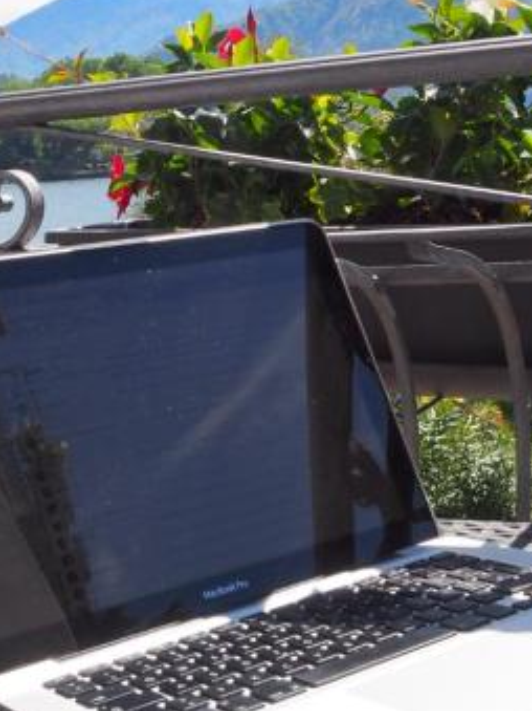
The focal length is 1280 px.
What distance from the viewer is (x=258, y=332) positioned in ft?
3.27

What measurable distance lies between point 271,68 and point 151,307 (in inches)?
26.4

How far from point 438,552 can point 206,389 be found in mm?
227

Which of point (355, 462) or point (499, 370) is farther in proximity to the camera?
point (499, 370)

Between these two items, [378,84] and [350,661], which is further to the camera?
[378,84]

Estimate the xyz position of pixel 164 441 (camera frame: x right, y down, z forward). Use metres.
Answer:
(-0.07, 0.06, 0.93)

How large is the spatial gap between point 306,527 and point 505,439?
32.8 ft

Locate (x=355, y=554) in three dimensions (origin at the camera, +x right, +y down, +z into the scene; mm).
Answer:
(66, 148, 985)

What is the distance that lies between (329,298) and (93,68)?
2472mm

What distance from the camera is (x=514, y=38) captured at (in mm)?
1387

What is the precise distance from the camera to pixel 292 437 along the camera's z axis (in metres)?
0.98

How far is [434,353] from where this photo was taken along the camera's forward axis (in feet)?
6.92

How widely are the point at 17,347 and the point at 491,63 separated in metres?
0.74

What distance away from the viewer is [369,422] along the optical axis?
103 cm

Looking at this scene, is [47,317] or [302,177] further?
[302,177]

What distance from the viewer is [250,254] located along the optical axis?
101cm

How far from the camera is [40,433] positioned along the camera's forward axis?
88 cm

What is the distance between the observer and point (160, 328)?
95 centimetres

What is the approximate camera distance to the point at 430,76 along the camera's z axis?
4.77 ft

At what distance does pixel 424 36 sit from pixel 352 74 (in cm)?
115

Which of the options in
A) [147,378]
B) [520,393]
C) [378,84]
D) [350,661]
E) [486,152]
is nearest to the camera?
[350,661]

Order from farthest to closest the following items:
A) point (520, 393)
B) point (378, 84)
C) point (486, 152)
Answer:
point (486, 152), point (520, 393), point (378, 84)

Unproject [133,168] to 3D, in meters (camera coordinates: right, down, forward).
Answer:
(-0.29, -0.41, 2.80)
